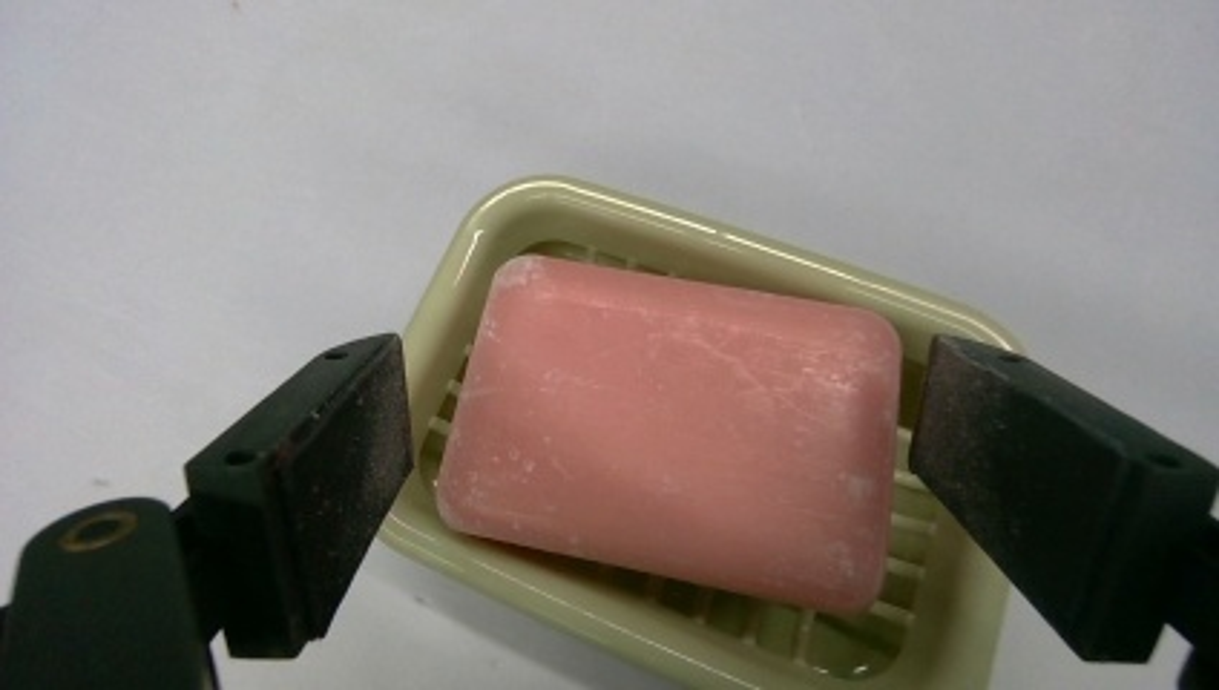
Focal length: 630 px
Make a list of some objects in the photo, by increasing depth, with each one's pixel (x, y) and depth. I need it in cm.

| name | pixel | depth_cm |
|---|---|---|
| pink soap bar | [711, 435] | 10.5 |
| green soap dish | [938, 616] | 10.8 |

